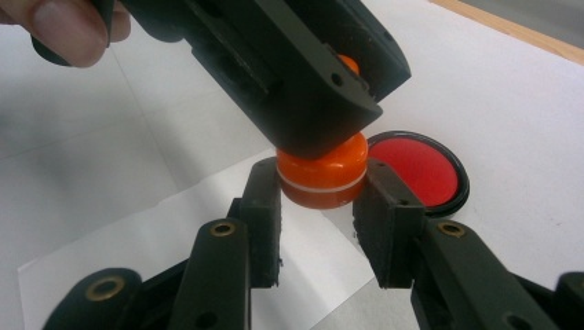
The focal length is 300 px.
Find the distance between pixel [284, 98] and the camera.
(1) 12.1 cm
(2) 6.3 cm
(3) 3.2 cm

(2) 6.3 cm

Farther one, pixel [181, 43] or pixel [51, 18]?
(1) pixel [51, 18]
(2) pixel [181, 43]

(2) pixel [181, 43]

Give me the depth of pixel [289, 252].
(1) 10.3 cm
(2) 15.8 cm

(2) 15.8 cm

Hey, which is nearer the camera, pixel [132, 233] or pixel [522, 308]?
(1) pixel [132, 233]
(2) pixel [522, 308]

(2) pixel [522, 308]

Camera distance of pixel [47, 216]?
(1) 16.8 cm
(2) 7.6 cm
(3) 11.3 cm
(4) 5.1 cm

(1) 16.8 cm

What distance separates pixel [522, 308] from pixel [51, 18]?
(1) 11.4 cm
(2) 5.3 cm
(3) 24.6 cm
(4) 52.9 cm

(1) 11.4 cm

